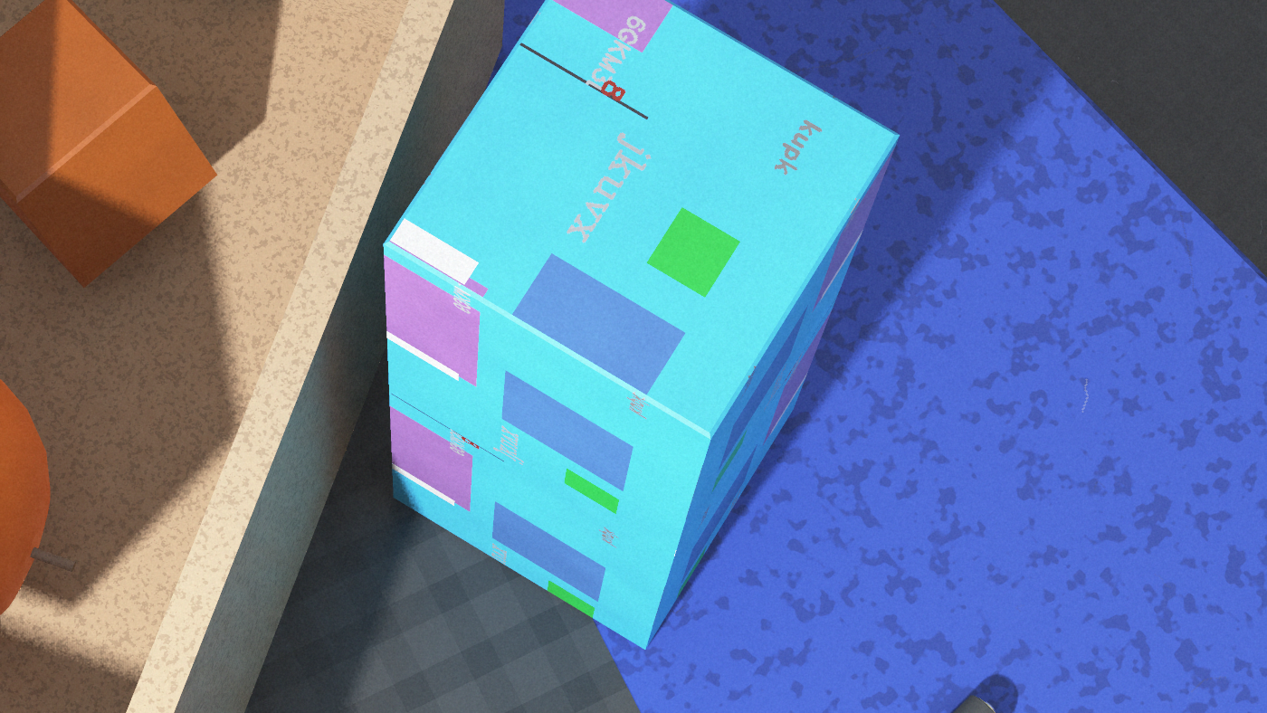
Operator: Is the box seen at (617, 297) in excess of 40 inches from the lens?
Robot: No
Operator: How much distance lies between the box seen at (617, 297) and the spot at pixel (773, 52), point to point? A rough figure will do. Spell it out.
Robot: Ten inches
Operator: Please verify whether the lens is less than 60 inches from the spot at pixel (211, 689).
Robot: Yes
